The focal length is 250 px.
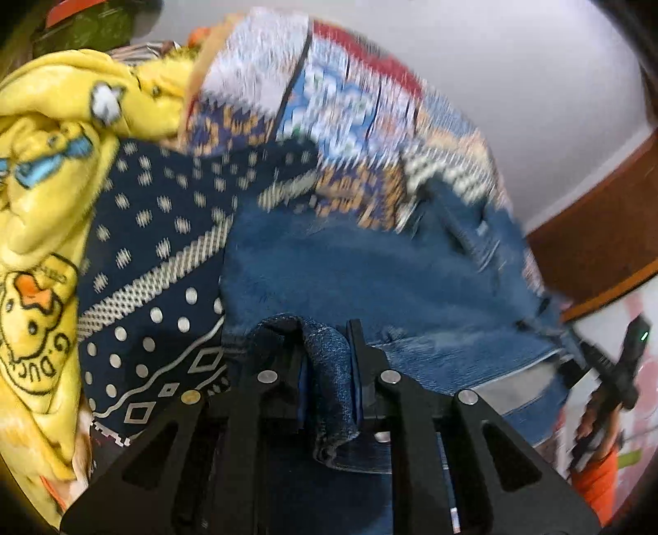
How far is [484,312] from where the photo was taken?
0.193 meters

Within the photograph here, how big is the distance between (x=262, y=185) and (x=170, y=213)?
0.292ft

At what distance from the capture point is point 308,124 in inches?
10.79

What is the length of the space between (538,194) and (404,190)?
6.625 ft

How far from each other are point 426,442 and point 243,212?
0.496 ft

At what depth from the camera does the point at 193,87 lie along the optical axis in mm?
185

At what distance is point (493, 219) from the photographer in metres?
0.245

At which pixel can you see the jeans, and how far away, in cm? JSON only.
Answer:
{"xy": [370, 263], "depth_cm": 18.1}

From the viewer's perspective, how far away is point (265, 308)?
13.6cm

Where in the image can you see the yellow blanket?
(37, 205)

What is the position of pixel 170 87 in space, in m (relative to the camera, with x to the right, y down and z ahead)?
(-0.170, -0.191, 0.178)

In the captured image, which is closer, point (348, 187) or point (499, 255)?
point (499, 255)

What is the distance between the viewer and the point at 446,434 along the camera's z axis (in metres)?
0.061

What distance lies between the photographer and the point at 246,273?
0.459 ft

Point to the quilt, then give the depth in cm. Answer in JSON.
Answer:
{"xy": [353, 115], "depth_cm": 30.0}

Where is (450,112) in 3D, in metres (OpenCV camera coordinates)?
(0.237, -0.303, 0.386)

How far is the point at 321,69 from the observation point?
0.254m

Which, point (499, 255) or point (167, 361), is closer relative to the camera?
point (167, 361)

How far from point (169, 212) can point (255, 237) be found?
71 mm

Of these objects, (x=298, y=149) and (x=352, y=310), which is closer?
(x=352, y=310)
